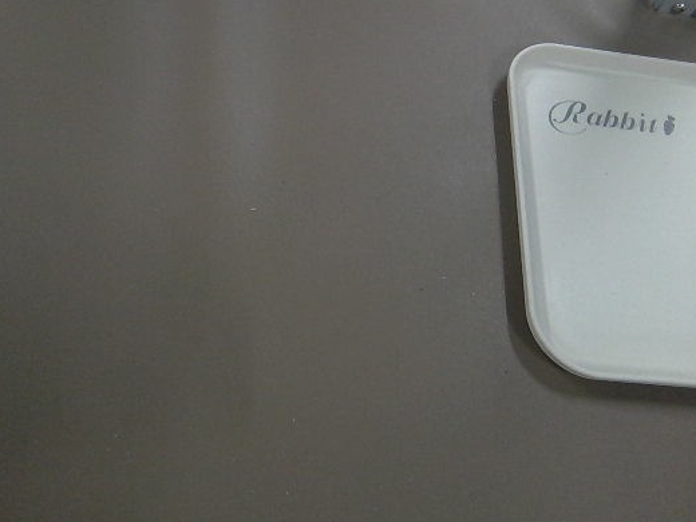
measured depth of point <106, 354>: 29 centimeters
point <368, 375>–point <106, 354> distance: 13 centimeters
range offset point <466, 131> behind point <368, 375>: 7 centimeters
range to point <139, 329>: 30 centimeters
